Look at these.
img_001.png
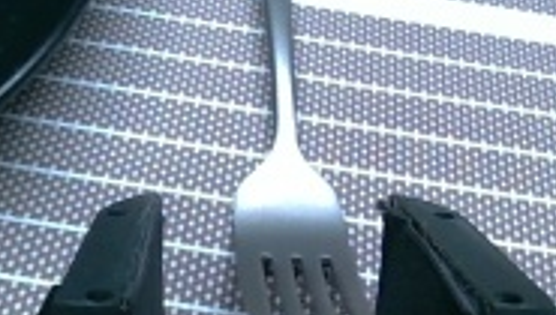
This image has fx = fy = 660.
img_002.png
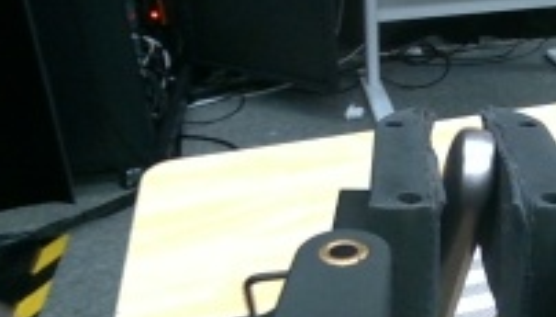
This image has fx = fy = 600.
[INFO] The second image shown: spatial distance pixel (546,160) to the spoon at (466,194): 0.5 inches
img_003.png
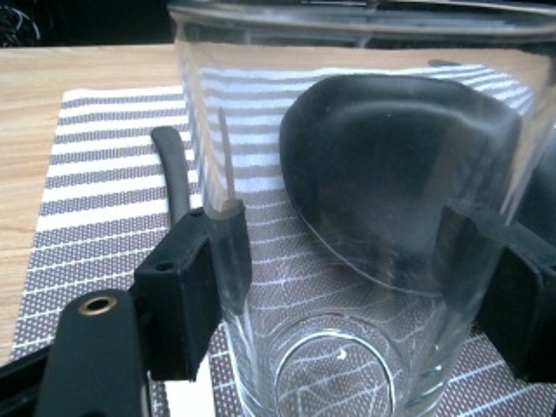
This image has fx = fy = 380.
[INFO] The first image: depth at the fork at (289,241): 5.2 inches
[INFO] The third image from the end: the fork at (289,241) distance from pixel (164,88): 1.9 inches
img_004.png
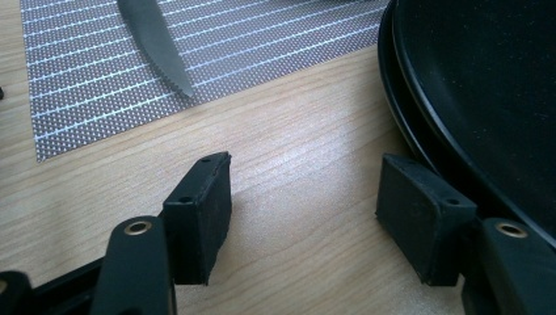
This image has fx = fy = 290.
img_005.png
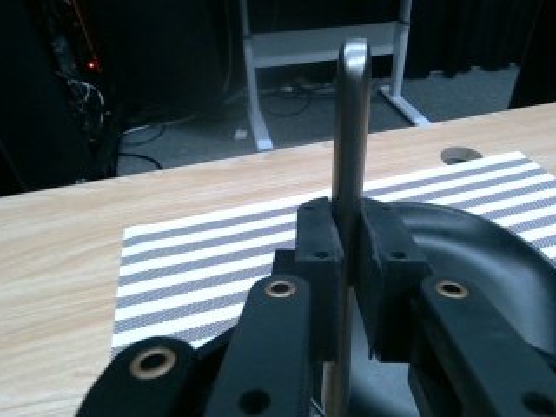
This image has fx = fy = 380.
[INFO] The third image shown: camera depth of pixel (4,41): 49.0 inches
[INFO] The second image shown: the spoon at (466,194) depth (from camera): 3.6 inches
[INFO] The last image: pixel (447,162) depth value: 16.5 inches
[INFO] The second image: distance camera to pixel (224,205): 20.1 inches
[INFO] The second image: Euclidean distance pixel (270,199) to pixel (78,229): 44.3 inches
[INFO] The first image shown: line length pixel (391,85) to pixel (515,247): 1.9 inches
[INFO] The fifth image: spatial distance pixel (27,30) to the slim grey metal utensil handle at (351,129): 52.7 inches
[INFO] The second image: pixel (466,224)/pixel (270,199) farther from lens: pixel (270,199)
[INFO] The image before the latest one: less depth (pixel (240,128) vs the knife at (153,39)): pixel (240,128)
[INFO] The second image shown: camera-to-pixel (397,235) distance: 3.1 inches
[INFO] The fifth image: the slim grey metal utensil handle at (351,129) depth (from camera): 3.5 inches
